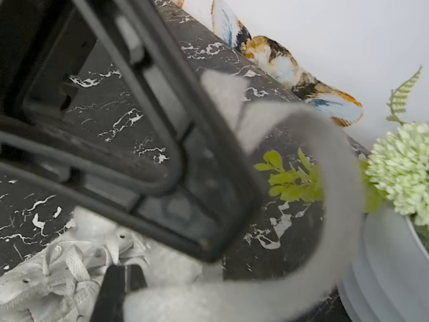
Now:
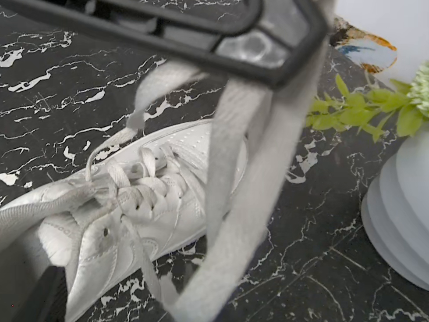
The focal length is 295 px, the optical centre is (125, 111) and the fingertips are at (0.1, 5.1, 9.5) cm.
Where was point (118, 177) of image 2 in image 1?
[76, 269]
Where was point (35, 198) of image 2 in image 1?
out of view
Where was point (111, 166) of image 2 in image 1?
[70, 257]
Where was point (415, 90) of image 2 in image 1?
[372, 169]
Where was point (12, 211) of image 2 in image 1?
out of view
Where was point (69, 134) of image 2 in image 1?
[39, 199]
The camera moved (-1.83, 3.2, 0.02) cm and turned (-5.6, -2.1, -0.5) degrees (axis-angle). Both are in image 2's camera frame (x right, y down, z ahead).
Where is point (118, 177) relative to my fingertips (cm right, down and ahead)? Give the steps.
Match in image 1: (76, 269)
Lens distortion: small, but non-square pixels can throw off triangulation
Estimated depth ≈ 18.5 cm
Right of the camera ≈ -0.4 cm
Down from the camera ≈ 3.8 cm
From the fingertips = (right, down, depth) − fingertips = (-0.4, 3.8, 18.5) − (0.1, 5.1, 9.5) = (-0.5, -1.3, 9.0) cm
Would the fingertips close on that exact spot? no
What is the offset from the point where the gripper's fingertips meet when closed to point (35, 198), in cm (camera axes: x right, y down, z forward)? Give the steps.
Match in image 1: out of view, so can't triangulate
Estimated depth ≈ 17.7 cm
Right of the camera ≈ -5.4 cm
Down from the camera ≈ 4.9 cm
From the fingertips = (right, down, depth) − fingertips = (-5.4, 4.9, 17.7) − (0.1, 5.1, 9.5) = (-5.5, -0.2, 8.2) cm
Would the fingertips close on that exact spot? no
